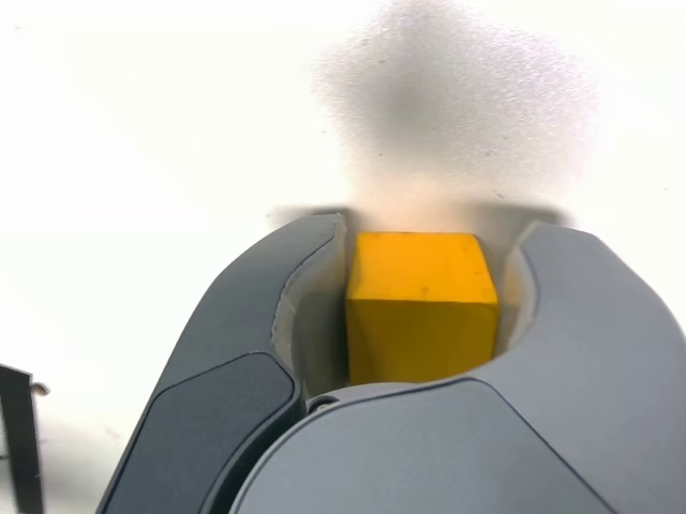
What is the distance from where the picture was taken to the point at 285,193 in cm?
14.1

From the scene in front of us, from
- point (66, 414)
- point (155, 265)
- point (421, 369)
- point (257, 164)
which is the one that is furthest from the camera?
point (66, 414)

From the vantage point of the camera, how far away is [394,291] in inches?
4.40

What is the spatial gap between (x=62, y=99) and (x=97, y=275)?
0.069 metres

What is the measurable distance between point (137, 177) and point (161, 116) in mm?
25

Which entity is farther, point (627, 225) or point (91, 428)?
point (91, 428)

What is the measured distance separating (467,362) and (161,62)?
125 mm

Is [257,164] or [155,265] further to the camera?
[155,265]

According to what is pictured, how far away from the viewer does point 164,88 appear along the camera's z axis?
0.422ft

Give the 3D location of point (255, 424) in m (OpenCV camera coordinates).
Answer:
(-0.013, 0.026, 0.064)

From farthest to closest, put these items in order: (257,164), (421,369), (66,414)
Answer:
1. (66,414)
2. (257,164)
3. (421,369)

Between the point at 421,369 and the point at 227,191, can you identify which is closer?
the point at 421,369

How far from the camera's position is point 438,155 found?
0.422ft

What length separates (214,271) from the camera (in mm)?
161

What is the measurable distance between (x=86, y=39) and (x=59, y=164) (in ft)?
0.149

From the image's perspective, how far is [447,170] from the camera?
13.1 cm

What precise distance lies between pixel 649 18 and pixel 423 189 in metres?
0.070

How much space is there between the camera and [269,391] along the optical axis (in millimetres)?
69

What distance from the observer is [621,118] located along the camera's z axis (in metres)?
0.117

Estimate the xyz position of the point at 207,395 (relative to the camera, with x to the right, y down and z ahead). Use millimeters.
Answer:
(-22, 23, 69)

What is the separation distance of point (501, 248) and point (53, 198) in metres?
0.163

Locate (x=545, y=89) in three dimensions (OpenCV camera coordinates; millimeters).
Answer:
(57, -47, 115)

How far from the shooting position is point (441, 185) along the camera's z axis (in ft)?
0.437
